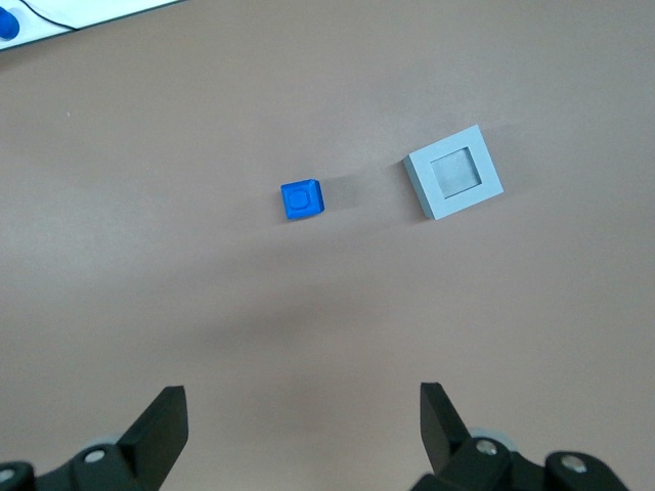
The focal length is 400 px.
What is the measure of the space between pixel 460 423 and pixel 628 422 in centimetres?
65.8

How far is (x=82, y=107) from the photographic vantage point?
59.3cm

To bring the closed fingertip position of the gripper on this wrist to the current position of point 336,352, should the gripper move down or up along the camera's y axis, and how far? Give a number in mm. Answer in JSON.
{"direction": "down", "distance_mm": 110}

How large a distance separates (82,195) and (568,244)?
2.410ft

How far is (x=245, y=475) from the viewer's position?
0.64m

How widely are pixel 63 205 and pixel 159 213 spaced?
0.513ft

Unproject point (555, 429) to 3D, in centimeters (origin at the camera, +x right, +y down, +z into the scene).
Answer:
(33.6, 27.6, 58.8)

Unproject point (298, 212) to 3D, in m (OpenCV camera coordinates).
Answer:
(-0.044, -0.044, 0.513)

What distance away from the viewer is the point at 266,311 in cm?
61.0

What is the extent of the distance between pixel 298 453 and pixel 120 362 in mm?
322

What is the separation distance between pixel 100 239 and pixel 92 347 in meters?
0.18

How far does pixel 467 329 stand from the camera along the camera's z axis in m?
0.59

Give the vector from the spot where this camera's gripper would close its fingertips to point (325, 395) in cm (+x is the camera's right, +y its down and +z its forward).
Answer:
(0.0, 17.9, 45.8)

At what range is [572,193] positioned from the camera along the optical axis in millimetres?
556

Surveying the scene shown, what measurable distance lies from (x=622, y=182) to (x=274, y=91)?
1.679ft

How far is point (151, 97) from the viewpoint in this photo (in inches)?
23.10

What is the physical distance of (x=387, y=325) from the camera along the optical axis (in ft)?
1.96

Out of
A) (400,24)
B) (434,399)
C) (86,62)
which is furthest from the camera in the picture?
(86,62)

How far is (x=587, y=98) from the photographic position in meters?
0.54

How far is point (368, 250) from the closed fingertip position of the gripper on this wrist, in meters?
0.44

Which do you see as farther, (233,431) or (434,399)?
(233,431)

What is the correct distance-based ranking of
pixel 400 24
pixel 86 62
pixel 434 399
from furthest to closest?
1. pixel 86 62
2. pixel 400 24
3. pixel 434 399

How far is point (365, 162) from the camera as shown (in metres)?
0.58

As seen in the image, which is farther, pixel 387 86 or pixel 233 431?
pixel 233 431

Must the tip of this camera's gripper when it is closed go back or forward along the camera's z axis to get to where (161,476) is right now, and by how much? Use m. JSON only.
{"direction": "back", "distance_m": 0.038}

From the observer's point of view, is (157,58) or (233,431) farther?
(233,431)

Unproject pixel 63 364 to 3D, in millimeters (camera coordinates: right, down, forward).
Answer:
(-440, 195, 641)
